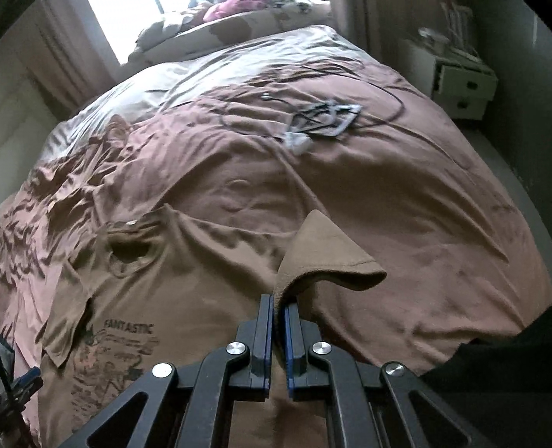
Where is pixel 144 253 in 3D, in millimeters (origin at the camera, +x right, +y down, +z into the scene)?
(-224, 47, 367)

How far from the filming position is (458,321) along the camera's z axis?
0.654 feet

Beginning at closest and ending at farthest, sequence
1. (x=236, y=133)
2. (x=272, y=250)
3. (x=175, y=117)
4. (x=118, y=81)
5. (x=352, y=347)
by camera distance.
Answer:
1. (x=352, y=347)
2. (x=272, y=250)
3. (x=236, y=133)
4. (x=175, y=117)
5. (x=118, y=81)

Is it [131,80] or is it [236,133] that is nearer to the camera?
[236,133]

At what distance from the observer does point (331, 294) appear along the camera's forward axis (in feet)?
0.848

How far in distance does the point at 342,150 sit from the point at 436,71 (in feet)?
3.018

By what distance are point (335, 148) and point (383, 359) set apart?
297mm

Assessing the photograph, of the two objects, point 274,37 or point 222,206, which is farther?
point 274,37

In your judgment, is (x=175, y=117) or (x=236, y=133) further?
(x=175, y=117)

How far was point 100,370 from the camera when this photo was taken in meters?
0.262

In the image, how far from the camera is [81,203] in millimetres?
510

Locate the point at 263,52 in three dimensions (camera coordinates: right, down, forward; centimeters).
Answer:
(-5.0, -70.1, 80.6)

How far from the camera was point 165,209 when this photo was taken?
0.388m

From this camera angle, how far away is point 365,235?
0.294 meters

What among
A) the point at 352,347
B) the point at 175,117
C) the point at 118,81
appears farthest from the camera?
the point at 118,81

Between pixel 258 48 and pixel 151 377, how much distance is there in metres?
1.143

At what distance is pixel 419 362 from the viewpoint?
19.4 cm

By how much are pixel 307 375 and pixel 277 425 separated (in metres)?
0.195

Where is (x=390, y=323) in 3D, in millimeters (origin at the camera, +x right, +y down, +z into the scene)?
(125, 106, 228)

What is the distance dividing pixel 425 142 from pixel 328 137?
0.164 metres

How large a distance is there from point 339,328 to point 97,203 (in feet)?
1.896

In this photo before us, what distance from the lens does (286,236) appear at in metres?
0.311

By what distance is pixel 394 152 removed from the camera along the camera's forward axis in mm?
320
